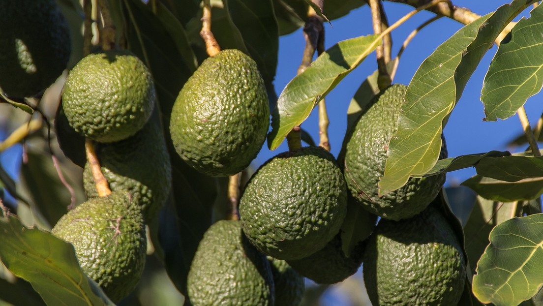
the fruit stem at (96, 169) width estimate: 8 mm.
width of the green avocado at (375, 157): 73 mm.
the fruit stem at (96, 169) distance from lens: 714 mm.
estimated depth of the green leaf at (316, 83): 706 mm.
